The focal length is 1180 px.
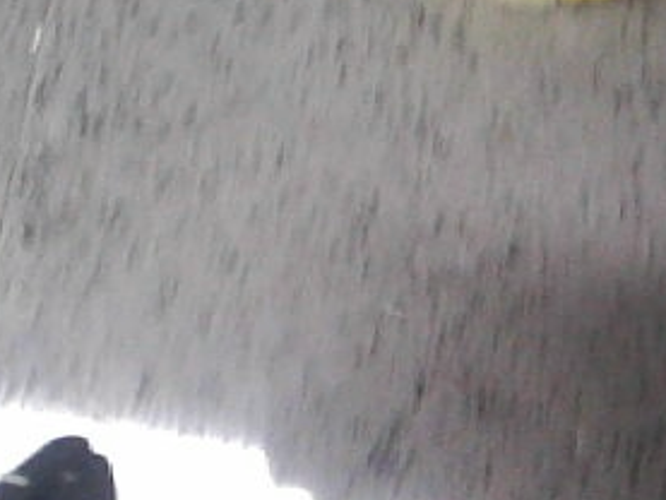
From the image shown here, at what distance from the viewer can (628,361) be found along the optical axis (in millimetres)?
229

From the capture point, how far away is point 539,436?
0.231 m

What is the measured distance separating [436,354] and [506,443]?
22 millimetres

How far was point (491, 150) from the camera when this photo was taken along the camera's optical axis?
23.5 cm

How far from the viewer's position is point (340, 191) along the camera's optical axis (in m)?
0.238

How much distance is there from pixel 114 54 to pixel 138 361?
0.062 m

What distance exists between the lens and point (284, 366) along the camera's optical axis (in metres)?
0.238

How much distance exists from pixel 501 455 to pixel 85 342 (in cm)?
8.5

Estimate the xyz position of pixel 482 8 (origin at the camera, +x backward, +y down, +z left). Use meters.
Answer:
(-0.237, -0.049, -0.030)

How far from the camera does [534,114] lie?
23.4cm

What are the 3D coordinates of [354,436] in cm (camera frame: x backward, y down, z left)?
(-23.6, 3.7, -0.4)

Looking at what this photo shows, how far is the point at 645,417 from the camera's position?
0.229 meters

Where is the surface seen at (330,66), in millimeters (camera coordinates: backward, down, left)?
(-240, -37, 1)

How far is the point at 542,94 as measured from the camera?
23.4cm

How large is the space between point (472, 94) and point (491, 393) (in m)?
0.060

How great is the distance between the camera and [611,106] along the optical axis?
0.232 metres

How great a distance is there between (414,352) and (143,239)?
59 millimetres
